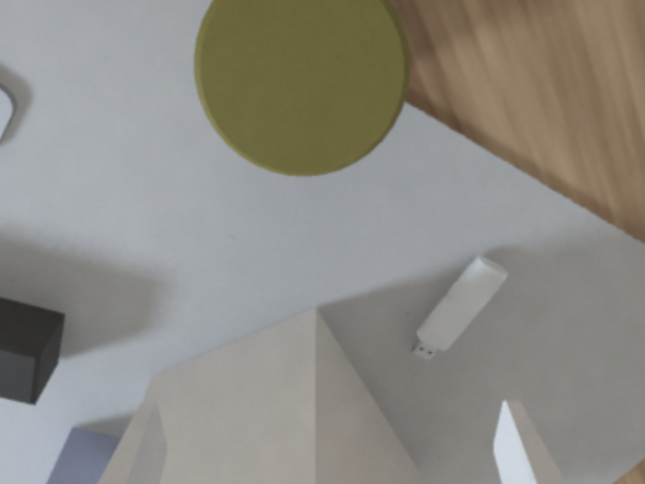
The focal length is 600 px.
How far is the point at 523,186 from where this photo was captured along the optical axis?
186 mm

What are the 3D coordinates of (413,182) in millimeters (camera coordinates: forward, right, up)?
(185, 28, 18)

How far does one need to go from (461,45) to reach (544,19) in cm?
2.2

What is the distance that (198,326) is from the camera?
0.210 metres

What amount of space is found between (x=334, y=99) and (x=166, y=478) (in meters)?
0.118

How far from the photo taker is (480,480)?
251 mm

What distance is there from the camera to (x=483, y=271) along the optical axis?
193 millimetres

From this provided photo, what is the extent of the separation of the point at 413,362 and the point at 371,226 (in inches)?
2.33

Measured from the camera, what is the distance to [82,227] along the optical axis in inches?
7.53

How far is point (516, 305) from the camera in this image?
20.7cm

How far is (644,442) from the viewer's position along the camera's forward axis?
24.0cm

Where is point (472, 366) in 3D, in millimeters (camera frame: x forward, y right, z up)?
(220, 55, -46)

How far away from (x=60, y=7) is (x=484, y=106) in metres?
0.118

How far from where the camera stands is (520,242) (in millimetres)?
195

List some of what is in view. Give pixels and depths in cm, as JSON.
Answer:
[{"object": "plug", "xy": [459, 307], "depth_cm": 20.0}, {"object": "cylinder", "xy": [302, 60], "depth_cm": 11.5}]
